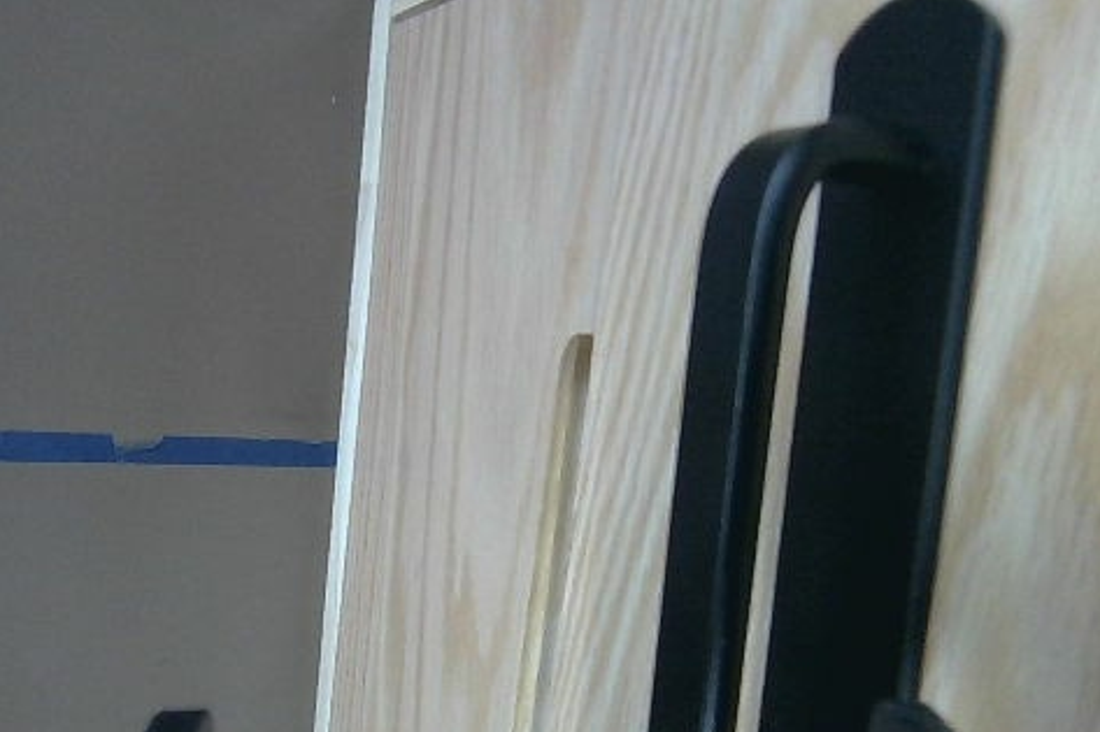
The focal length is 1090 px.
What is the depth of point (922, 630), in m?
0.161
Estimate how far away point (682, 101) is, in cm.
21.6
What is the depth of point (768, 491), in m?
0.180
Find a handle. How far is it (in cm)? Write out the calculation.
Pixel: (898, 154)
Opposite edges: (673, 499), (935, 534)
Apparent span = sqrt((935 - 673)**2 + (534 - 499)**2) = 264 px
Physical span ~ 3.9 cm
Depth = focal length * physical span / apparent span = 1090 * 3.9 / 264 = 16.1 cm
